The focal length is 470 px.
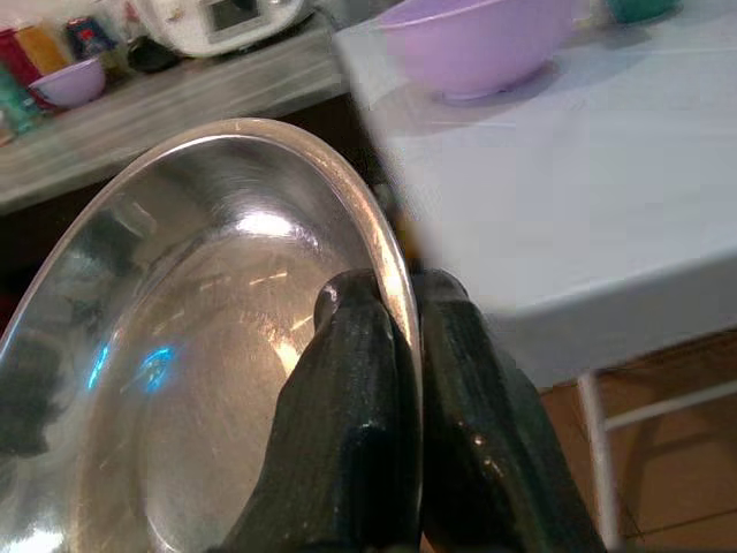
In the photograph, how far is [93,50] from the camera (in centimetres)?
103.5

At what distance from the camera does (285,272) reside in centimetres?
14.5

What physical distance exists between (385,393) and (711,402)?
102.7 cm

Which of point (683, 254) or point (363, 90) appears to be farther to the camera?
point (363, 90)

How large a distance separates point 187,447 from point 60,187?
1.736ft

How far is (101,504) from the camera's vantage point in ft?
0.499

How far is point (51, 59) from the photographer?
1028 millimetres

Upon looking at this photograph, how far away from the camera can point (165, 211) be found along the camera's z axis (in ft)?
0.518

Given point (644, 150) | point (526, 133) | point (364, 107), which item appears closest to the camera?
point (644, 150)

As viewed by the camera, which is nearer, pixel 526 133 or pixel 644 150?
pixel 644 150

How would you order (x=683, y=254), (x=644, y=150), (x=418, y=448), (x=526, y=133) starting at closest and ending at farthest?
(x=418, y=448) → (x=683, y=254) → (x=644, y=150) → (x=526, y=133)

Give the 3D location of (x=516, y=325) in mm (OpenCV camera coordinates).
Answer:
(49, 19, 157)

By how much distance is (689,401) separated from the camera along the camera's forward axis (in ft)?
2.567

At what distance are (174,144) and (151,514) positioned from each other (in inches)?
4.50

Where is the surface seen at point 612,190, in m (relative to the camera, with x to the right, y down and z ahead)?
(0.099, -0.033, 0.193)

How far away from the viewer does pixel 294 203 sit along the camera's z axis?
13.6cm

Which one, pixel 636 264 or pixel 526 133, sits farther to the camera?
pixel 526 133

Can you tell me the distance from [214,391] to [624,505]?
34.29 inches

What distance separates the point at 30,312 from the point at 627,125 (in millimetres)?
264

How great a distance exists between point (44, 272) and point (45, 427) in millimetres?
53

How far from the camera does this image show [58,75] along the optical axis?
0.939m

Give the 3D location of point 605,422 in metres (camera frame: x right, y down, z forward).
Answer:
(0.382, 0.249, 0.761)

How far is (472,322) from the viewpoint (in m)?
0.073
